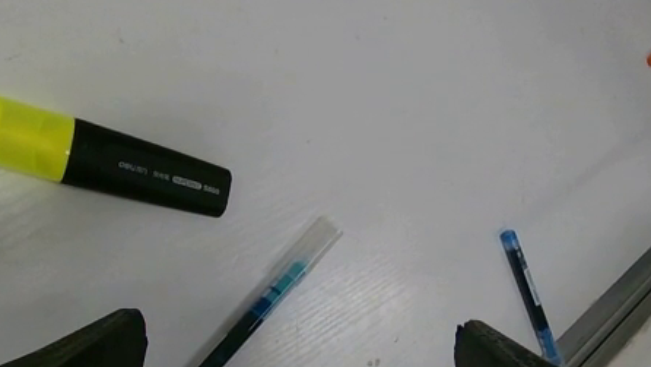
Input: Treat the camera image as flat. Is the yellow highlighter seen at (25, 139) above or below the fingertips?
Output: In the camera image, the yellow highlighter seen at (25, 139) is above the fingertips.
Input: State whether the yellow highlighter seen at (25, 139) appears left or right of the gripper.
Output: Left, I think.
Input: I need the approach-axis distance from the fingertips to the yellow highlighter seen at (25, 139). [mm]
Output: Looks like 94mm.
